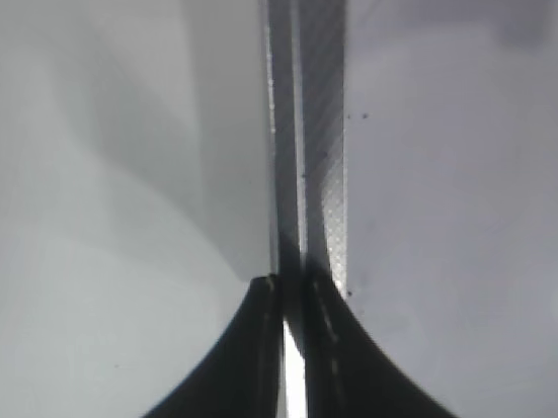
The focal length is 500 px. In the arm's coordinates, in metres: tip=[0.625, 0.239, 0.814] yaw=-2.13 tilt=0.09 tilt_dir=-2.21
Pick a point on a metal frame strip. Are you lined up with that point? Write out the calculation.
Metal frame strip: at (310, 109)
Going straight down, the gripper lands at: (288, 292)
Offset right in the image ≈ 0.005 m
Offset up in the image ≈ 0.051 m
Image right, in the arm's axes = (cos(yaw), sin(yaw)) = (cos(-2.13), sin(-2.13)) = (-0.531, -0.848)
Image up, in the arm's axes = (-sin(yaw), cos(yaw)) = (0.848, -0.531)
Move = offset right × image right + offset up × image up = 0.005 × (-0.531, -0.848) + 0.051 × (0.848, -0.531) = (0.041, -0.031) m
Target = tip + move = (0.625, 0.239) + (0.041, -0.031) = (0.666, 0.208) m
Length of the move = √(0.041² + (-0.031)²) = 0.051 m
Lined up (within 0.02 m)? 0.051 ≥ 0.02, so no
